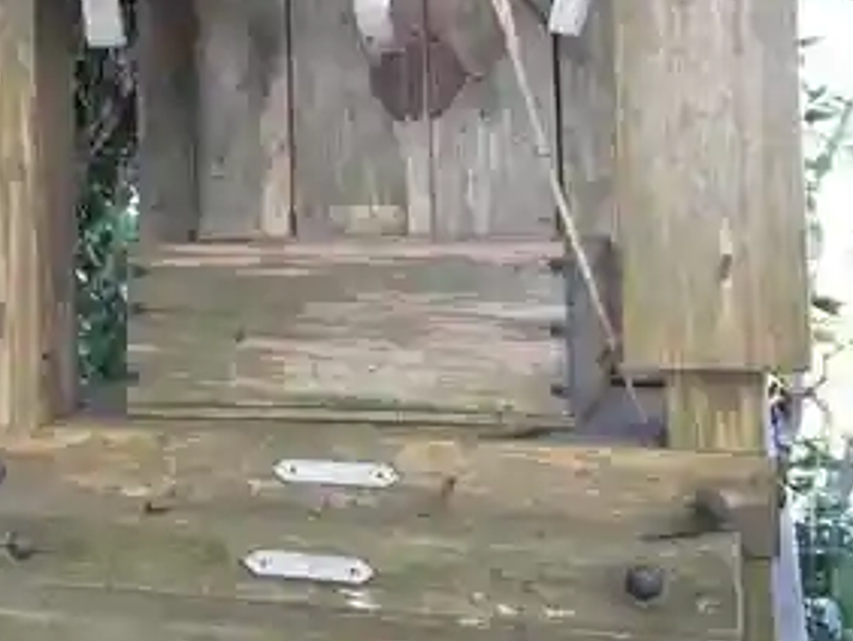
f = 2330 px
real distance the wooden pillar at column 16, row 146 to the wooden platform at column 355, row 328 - 0.32 m.
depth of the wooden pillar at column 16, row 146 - 1.89 m.
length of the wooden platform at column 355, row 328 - 0.34 m.
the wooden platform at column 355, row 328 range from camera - 1.82 m.
